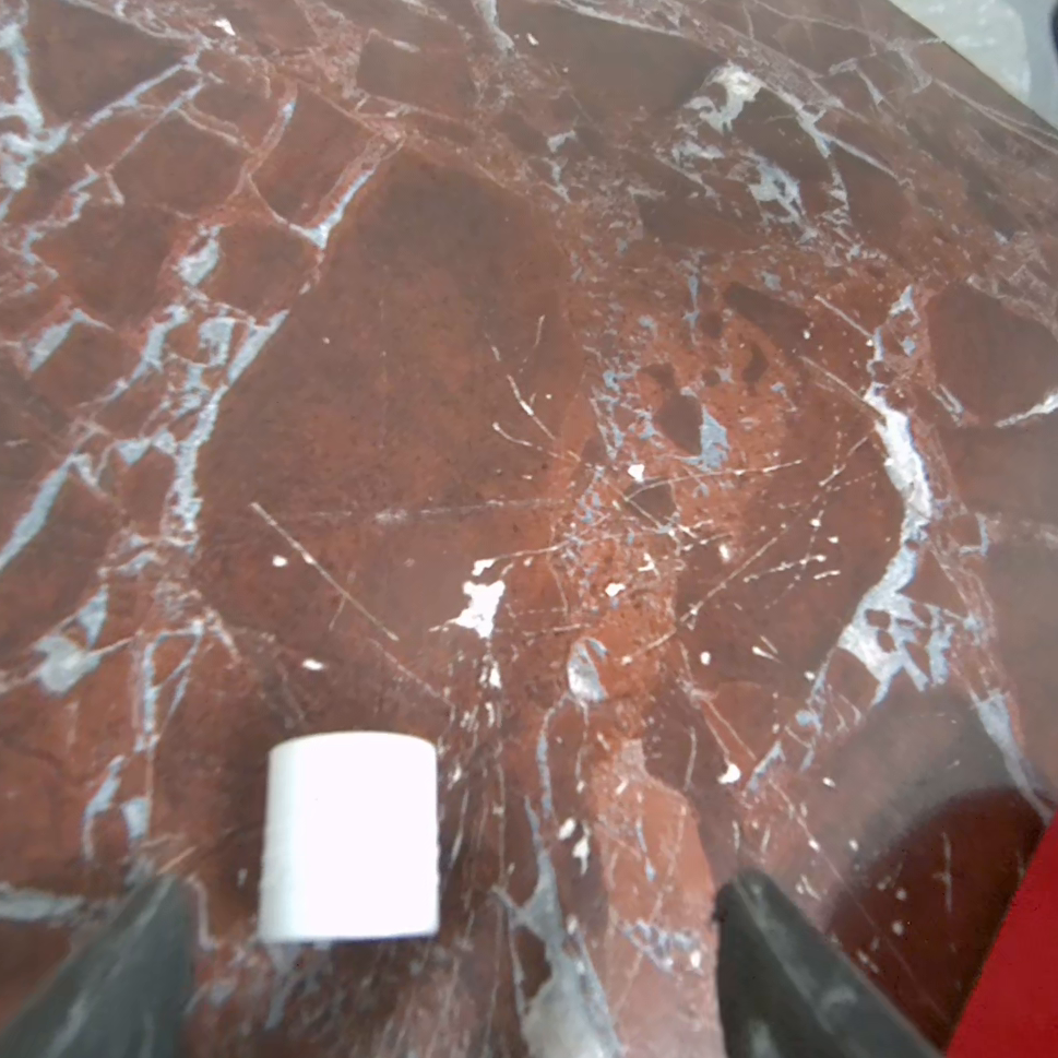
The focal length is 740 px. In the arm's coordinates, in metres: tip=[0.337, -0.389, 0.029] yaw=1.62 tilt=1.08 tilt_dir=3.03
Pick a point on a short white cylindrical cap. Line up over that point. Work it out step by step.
Short white cylindrical cap: pixel (347, 840)
Going straight down, the gripper lands at: (445, 914)
Error right in the picture ≈ -0.015 m
Error up in the picture ≈ 0.007 m
Picture right, in the arm's axes = (cos(yaw), sin(yaw)) = (cos(1.62), sin(1.62)) = (-0.049, 0.999)
Picture up, in the arm's axes = (-sin(yaw), cos(yaw)) = (-0.999, -0.049)
Move = error right × picture right + error up × picture up = -0.015 × (-0.049, 0.999) + 0.007 × (-0.999, -0.049) = (-0.006, -0.015) m
Goal = tip + move = (0.337, -0.389) + (-0.006, -0.015) = (0.331, -0.404) m
Distance to move = √((-0.006)² + (-0.015)²) = 0.016 m
Lined up before the move (within 0.02 m)? 0.016 < 0.02, so yes
